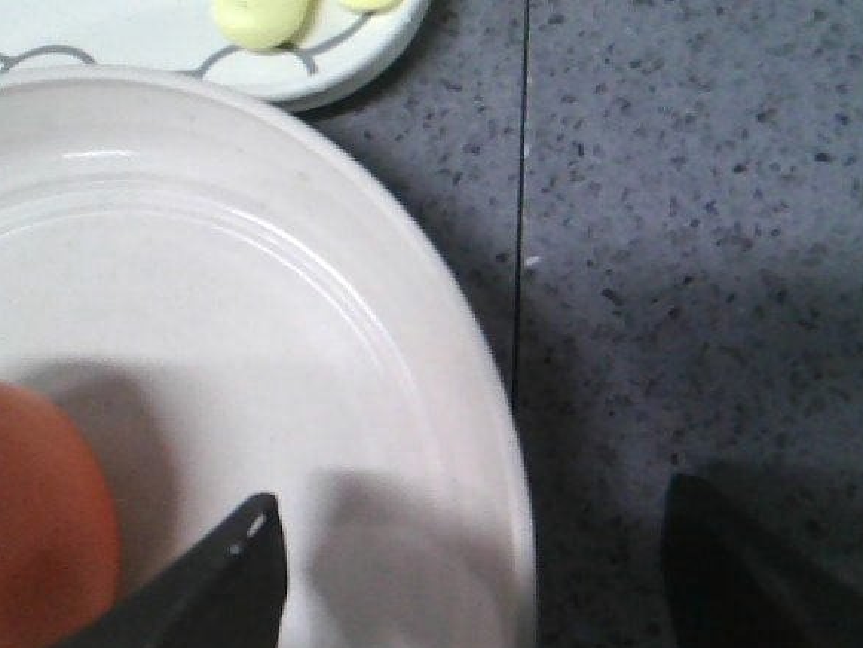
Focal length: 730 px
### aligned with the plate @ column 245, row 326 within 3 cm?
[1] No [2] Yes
1

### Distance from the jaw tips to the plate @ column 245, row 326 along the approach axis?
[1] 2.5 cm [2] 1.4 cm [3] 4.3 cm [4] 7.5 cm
3

